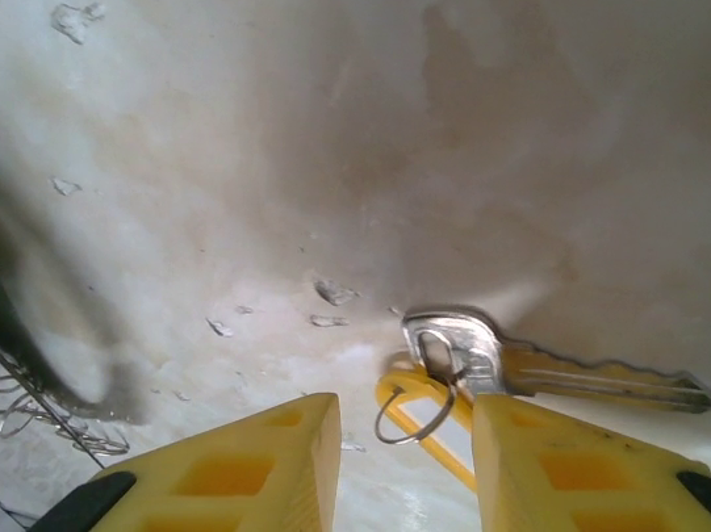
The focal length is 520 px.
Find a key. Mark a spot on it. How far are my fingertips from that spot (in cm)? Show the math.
Where the fingertips would meet: pixel (407, 417), depth ~ 9.3 cm
Key: pixel (561, 376), depth ~ 9.1 cm
Ahead = object depth - fingertip depth = 9.1 - 9.3 = -0.2 cm
Right of the fingertips ~ 2.7 cm
Down from the fingertips ~ -0.8 cm
Total distance = sqrt(ahead**2 + right**2 + down**2) = sqrt((-0.2)**2 + 2.7**2 + (-0.8)**2) = 2.8 cm
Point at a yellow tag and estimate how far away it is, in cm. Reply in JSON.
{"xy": [436, 443], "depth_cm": 11.8}
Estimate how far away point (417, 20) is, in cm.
6.8
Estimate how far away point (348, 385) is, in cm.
12.4
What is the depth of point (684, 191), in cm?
6.5
